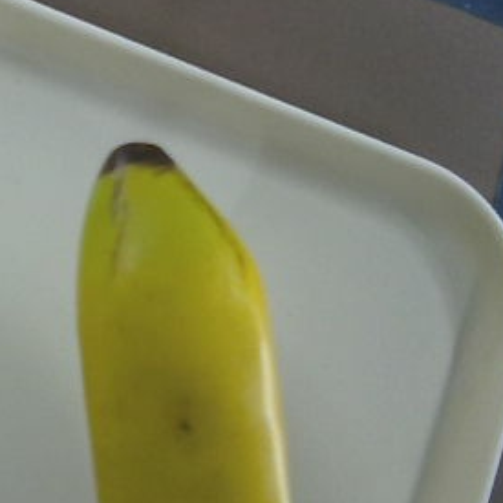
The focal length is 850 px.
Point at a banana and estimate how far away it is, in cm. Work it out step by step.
Pixel: (181, 383)
Edges: (82, 373), (274, 355)
Span in pixels = sqrt((274 - 82)^2 + (373 - 355)^2) = 193 px
Actual span ≈ 2.9 cm
Distance = focal length * actual span / span in pixels = 850 * 2.9 / 193 = 12.8 cm
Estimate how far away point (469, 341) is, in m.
0.192
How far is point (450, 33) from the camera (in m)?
0.210
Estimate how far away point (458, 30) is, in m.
0.211
